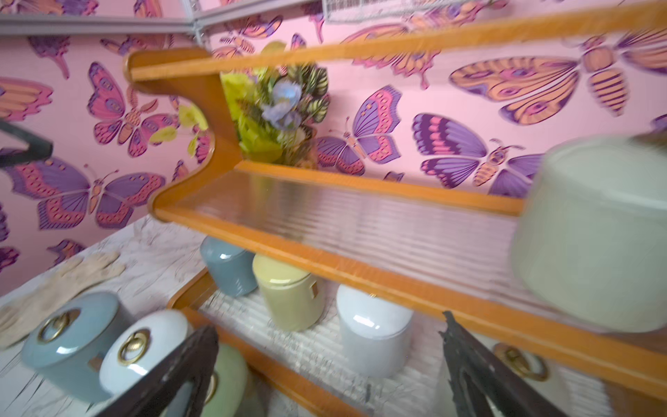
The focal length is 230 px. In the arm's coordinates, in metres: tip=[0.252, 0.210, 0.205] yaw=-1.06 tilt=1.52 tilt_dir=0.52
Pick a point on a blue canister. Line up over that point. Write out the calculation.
Blue canister: pixel (66, 348)
Spot straight below the gripper: (341, 407)
Error right in the picture ≈ -0.271 m
Error up in the picture ≈ 0.074 m
Picture right, in the arm's axes = (cos(yaw), sin(yaw)) = (cos(-1.06), sin(-1.06)) = (0.489, -0.872)
Picture up, in the arm's axes = (-sin(yaw), cos(yaw)) = (0.872, 0.489)
Move = error right × picture right + error up × picture up = -0.271 × (0.489, -0.872) + 0.074 × (0.872, 0.489) = (-0.068, 0.272) m
Target = tip + move = (0.252, 0.210) + (-0.068, 0.272) = (0.184, 0.482) m
Length of the move = √((-0.068)² + 0.272²) = 0.280 m
Lined up already (within 0.02 m)? 0.280 ≥ 0.02, so no
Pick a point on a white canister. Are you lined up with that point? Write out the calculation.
White canister: pixel (589, 246)
Spot straight below the gripper: (341, 407)
Error right in the picture ≈ 0.130 m
Error up in the picture ≈ 0.034 m
Picture right, in the arm's axes = (cos(yaw), sin(yaw)) = (cos(-1.06), sin(-1.06)) = (0.489, -0.872)
Picture up, in the arm's axes = (-sin(yaw), cos(yaw)) = (0.872, 0.489)
Move = error right × picture right + error up × picture up = 0.130 × (0.489, -0.872) + 0.034 × (0.872, 0.489) = (0.093, -0.097) m
Target = tip + move = (0.252, 0.210) + (0.093, -0.097) = (0.345, 0.113) m
Length of the move = √(0.093² + (-0.097)²) = 0.134 m
Lined up (within 0.02 m)? 0.134 ≥ 0.02, so no
